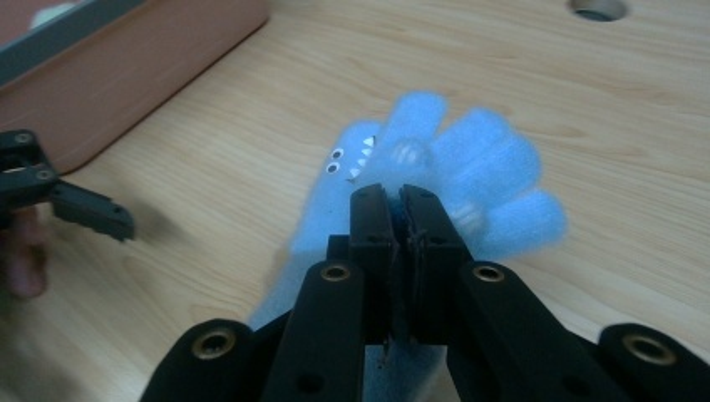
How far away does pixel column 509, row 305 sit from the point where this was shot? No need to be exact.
Maybe 0.06 m.
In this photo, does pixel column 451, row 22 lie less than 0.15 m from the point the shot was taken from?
no
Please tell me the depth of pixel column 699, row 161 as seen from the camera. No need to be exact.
0.22 m from the camera.
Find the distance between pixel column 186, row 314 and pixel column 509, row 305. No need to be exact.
Approximately 0.18 m.
